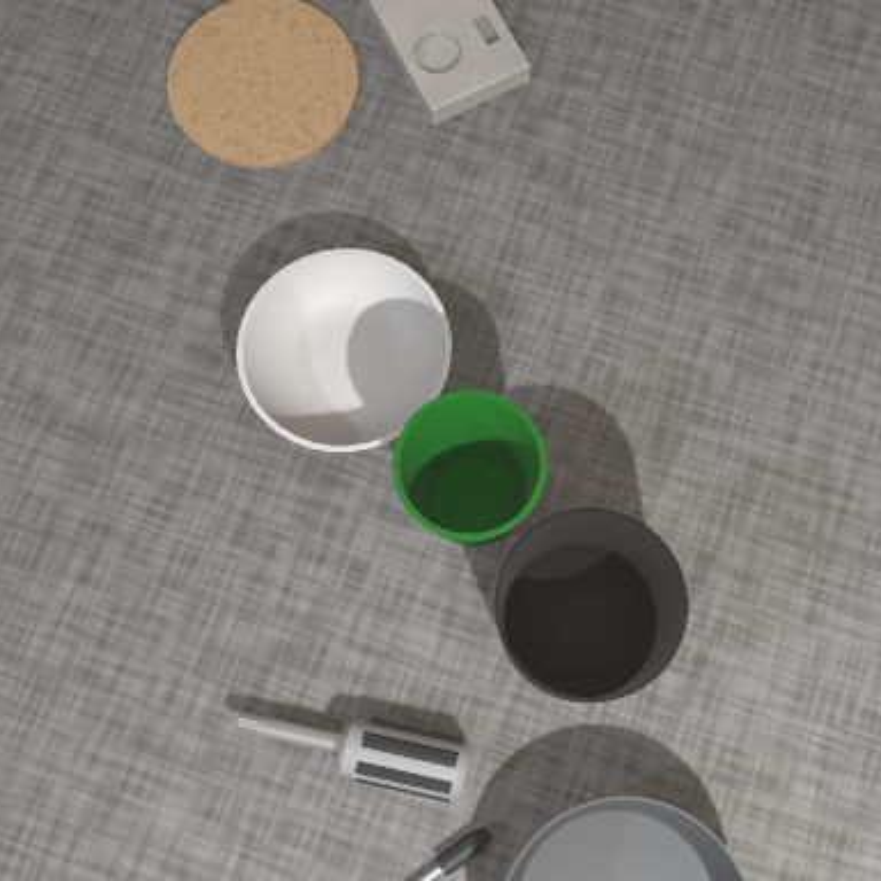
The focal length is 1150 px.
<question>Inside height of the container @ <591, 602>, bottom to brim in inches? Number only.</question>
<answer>2.9</answer>
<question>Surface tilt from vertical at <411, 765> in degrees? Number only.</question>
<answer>83</answer>
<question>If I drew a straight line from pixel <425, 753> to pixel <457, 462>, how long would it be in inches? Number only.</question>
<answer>5.5</answer>
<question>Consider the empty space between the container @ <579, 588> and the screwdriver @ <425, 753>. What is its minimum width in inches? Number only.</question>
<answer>1.5</answer>
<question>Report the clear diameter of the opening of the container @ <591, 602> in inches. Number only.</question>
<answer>3.0</answer>
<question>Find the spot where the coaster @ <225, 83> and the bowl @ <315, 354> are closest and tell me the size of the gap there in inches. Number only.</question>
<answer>2.7</answer>
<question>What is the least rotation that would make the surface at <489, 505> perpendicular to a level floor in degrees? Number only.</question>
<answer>90</answer>
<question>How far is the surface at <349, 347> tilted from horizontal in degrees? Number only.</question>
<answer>0</answer>
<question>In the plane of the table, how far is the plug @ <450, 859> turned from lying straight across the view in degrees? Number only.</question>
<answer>34</answer>
